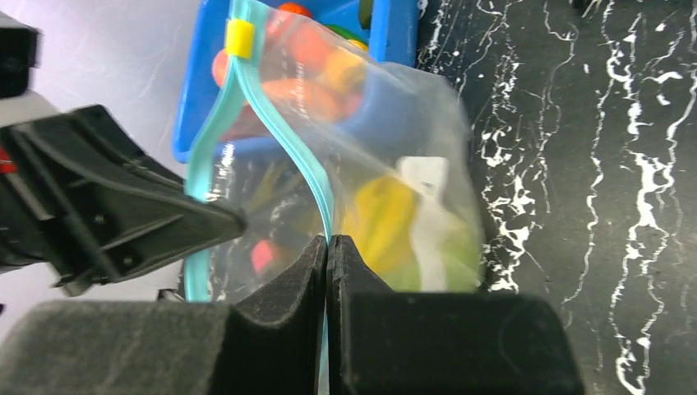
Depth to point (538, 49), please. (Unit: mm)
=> Looks like 370 millimeters.
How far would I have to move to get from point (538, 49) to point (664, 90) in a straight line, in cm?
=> Best guess: 11.8 centimeters.
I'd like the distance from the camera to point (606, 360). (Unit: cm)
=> Approximately 28.8 centimeters.
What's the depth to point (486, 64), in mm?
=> Approximately 402 millimeters.
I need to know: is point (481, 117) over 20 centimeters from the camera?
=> yes
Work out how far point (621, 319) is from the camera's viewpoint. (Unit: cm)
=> Its depth is about 28.7 centimeters.
